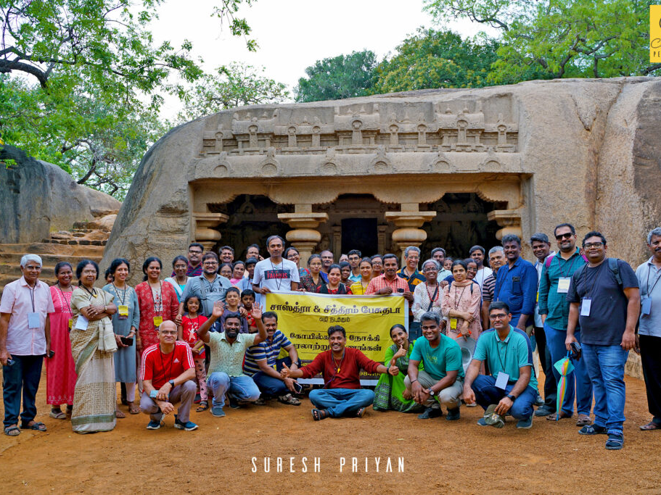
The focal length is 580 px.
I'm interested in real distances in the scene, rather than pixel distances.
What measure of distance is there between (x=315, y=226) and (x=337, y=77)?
20.5 meters

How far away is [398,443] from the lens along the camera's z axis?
465cm

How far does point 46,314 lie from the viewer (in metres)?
5.31

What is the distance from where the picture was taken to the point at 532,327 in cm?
577

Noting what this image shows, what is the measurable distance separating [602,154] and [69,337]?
8.38 metres

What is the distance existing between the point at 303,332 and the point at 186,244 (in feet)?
13.2

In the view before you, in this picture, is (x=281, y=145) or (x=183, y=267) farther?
(x=281, y=145)

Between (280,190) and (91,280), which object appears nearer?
(91,280)

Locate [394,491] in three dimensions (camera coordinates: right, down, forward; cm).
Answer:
(40, 154, 366)

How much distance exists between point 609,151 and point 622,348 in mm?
5878

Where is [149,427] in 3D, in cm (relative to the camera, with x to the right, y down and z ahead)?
(-162, 161, 518)

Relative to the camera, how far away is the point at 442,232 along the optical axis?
1310 centimetres

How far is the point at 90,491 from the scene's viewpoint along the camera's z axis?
3.75 m

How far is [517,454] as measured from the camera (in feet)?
14.2

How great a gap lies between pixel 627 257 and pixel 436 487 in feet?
20.4

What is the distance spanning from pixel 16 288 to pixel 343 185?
19.8 ft

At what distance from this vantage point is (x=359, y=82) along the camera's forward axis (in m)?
29.2

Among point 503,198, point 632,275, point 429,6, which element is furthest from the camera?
point 429,6

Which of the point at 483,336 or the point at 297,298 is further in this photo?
the point at 297,298

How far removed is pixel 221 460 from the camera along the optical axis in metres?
4.28

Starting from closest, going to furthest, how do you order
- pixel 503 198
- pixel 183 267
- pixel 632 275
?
pixel 632 275
pixel 183 267
pixel 503 198

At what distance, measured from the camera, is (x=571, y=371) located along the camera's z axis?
200 inches

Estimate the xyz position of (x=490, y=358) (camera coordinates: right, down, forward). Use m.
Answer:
(1.40, 0.98, 5.11)
